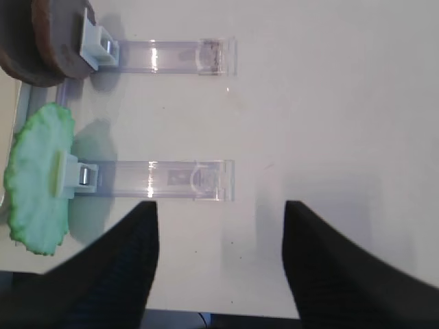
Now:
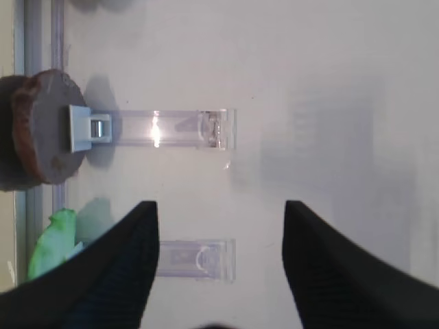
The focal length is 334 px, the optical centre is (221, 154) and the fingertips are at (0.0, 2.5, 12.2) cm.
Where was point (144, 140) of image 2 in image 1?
[148, 68]
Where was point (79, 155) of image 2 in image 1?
[86, 67]
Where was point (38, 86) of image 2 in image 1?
out of view
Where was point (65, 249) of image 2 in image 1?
[62, 141]
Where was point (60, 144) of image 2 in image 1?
[71, 43]
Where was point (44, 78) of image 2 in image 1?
out of view
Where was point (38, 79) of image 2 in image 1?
out of view
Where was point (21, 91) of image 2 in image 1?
out of view
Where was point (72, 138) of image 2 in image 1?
[82, 41]
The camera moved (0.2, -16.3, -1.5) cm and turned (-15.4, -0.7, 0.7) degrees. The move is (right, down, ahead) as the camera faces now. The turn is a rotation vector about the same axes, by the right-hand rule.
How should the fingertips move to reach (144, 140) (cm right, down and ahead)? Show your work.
In image 1: (148, 68)
Lens distortion: small
Corrected for the turn = (148, 68) rotated by (15.4, 0.7, -0.7) degrees = (142, -36)
Disparity in y = -36 - 140 = -176 px
Pixels from centre = -36 - 154 = -190 px
Depth = (focal length · move down - pixels from centre · move ahead) / disparity = (334 · (-16.3) - (-190) · (-1.5)) / (-176) = (-5444.2 - 285) / (-176) = -5729.2 / (-176) = 32.6 cm
Right of the camera = (x - centre x) · depth / focal length = (144 - 221) · 32.6 / 334 = -7.5 cm
Down from the camera = (y - centre y) · depth / focal length = (140 - 154) · 32.6 / 334 = -1.4 cm
Offset = (right, down, depth) - fingertips = (-7.5, -1.4, 32.6) - (0.0, 2.5, 12.2) = (-7.5, -3.9, 20.4) cm
If I closed now, would that point be between the fingertips? no
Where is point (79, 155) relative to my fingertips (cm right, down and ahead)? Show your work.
In image 1: (86, 67)
Lens distortion: small
Corrected for the turn = (86, 67) rotated by (15.4, 0.7, -0.7) degrees = (74, -36)
Disparity in y = -36 - 155 = -191 px
Pixels from centre = -36 - 154 = -190 px
Depth = (focal length · move down - pixels from centre · move ahead) / disparity = (334 · (-16.3) - (-190) · (-1.5)) / (-191) = (-5444.2 - 285) / (-191) = -5729.2 / (-191) = 30.0 cm
Right of the camera ≈ -12.6 cm
Down from the camera ≈ 0.2 cm
Offset = (right, down, depth) - fingertips = (-12.6, 0.2, 30.0) - (0.0, 2.5, 12.2) = (-12.6, -2.3, 17.8) cm
If I closed now, would that point be between the fingertips? no
